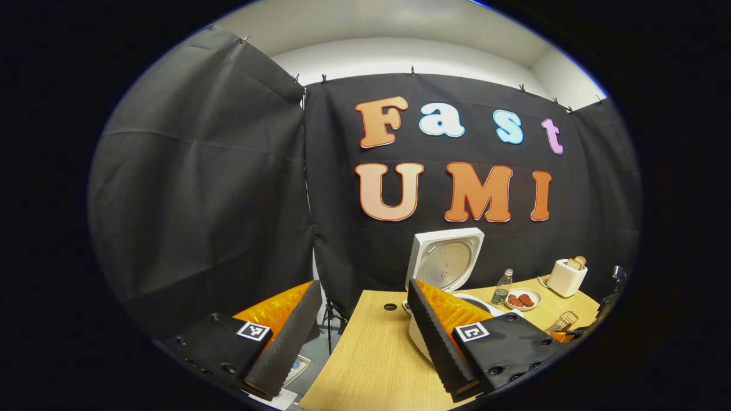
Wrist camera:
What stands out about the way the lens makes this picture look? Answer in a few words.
Fisheye distortion with black edges.

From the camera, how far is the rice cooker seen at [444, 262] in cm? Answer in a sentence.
The estimated depth of the rice cooker seen at [444, 262] from the camera is 47.0 cm.

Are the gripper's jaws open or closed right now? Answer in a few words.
They are open.

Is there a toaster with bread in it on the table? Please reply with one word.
Yes

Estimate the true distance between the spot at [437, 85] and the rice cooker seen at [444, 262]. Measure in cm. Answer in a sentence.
The distance from the spot at [437, 85] to the rice cooker seen at [444, 262] is 99.2 cm.

